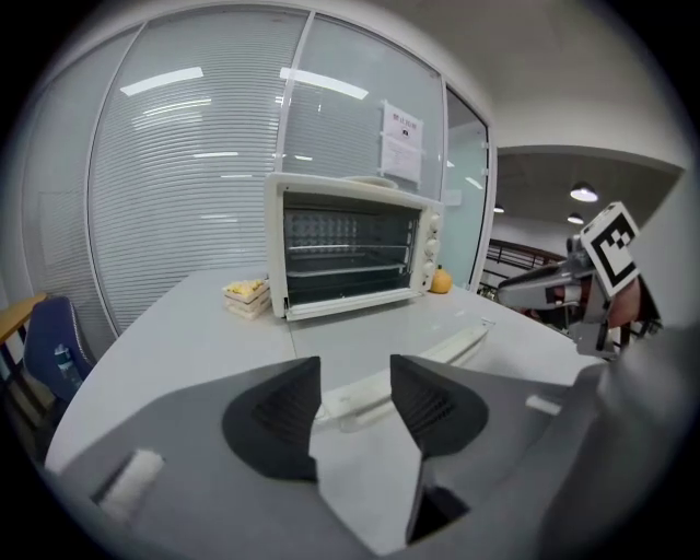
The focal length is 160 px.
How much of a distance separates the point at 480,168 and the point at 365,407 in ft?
7.483

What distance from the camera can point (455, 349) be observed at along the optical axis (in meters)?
0.189

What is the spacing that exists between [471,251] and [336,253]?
5.822ft

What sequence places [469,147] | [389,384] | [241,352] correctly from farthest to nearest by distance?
1. [469,147]
2. [241,352]
3. [389,384]

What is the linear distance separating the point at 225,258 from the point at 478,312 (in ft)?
3.115

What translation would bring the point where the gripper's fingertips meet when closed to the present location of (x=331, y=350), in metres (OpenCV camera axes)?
(-0.039, 0.062, 0.137)

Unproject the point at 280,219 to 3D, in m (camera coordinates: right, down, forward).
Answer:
(-0.113, -0.093, 0.241)

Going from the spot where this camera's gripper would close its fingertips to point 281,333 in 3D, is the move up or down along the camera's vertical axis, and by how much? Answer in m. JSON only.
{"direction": "down", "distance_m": 0.047}

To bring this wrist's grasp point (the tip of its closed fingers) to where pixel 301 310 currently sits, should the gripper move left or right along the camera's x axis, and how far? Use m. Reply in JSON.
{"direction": "left", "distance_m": 0.104}

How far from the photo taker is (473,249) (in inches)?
62.79

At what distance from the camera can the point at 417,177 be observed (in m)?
0.903

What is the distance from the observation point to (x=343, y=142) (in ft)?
2.210

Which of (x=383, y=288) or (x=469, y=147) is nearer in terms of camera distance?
(x=383, y=288)

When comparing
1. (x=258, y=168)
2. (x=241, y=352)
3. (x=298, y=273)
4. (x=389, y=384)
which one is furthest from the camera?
(x=258, y=168)

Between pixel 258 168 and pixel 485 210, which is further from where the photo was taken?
pixel 485 210

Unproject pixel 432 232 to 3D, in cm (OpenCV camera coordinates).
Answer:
(20.6, -11.6, 38.5)

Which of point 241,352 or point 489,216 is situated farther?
point 489,216

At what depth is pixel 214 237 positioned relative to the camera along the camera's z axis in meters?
0.575

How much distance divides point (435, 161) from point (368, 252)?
960mm

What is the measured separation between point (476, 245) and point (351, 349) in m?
1.961

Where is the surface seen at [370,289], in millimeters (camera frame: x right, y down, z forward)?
(48, 29, 416)

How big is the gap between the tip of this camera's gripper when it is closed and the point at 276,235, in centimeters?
21.8

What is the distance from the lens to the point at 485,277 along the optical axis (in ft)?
6.101

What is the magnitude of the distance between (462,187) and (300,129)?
185.8 cm

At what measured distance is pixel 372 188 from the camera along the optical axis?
0.283m

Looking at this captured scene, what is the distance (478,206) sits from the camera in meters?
1.463

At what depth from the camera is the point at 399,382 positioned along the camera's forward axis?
8.6 cm
